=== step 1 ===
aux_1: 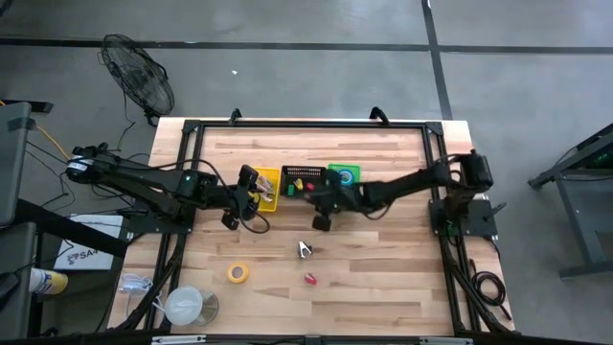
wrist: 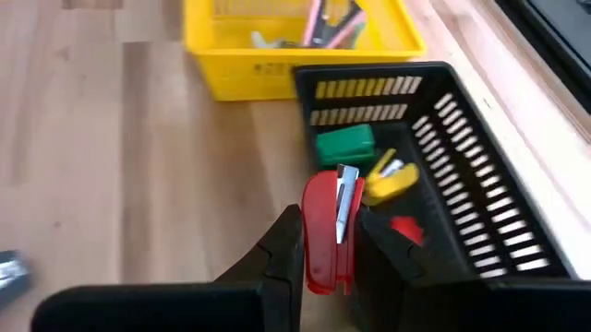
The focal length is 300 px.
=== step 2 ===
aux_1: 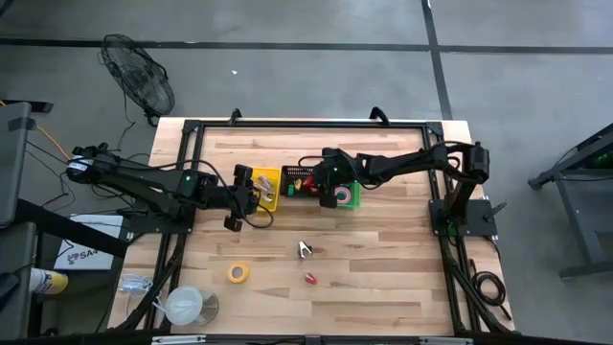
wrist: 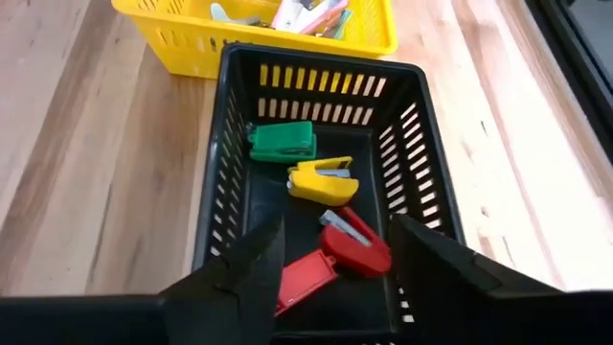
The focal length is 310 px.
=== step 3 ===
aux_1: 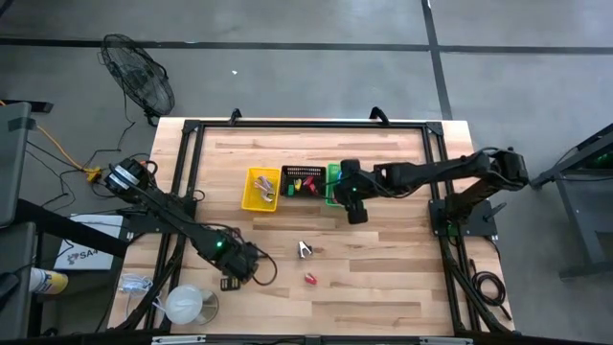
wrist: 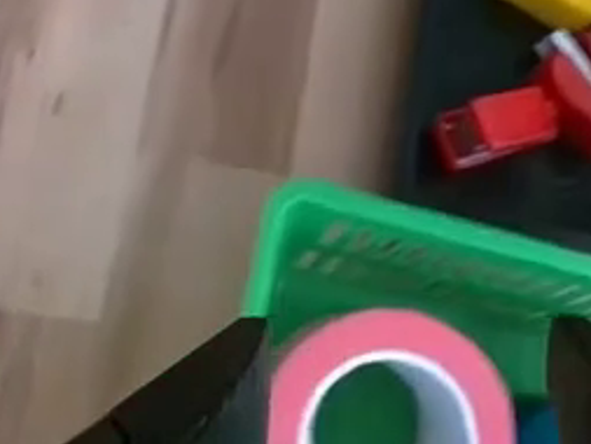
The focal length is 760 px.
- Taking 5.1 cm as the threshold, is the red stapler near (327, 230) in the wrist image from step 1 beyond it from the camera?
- Yes.
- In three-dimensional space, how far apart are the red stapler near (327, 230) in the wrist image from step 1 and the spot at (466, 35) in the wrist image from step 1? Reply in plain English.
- Around 32.1 cm.
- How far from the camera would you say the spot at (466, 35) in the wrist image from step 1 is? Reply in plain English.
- Depth: 31.4 cm.
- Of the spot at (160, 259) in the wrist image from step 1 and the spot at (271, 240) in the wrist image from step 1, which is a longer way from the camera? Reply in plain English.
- the spot at (160, 259) in the wrist image from step 1
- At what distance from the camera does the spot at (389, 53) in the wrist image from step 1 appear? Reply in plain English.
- Around 18.8 cm.
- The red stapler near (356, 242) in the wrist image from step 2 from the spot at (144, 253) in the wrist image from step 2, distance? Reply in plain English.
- 11.0 cm or so.
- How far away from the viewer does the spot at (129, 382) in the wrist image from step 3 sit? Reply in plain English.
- Maybe 20.3 cm.
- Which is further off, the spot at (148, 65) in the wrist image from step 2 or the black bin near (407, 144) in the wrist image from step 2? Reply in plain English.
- The farther one is the spot at (148, 65) in the wrist image from step 2.
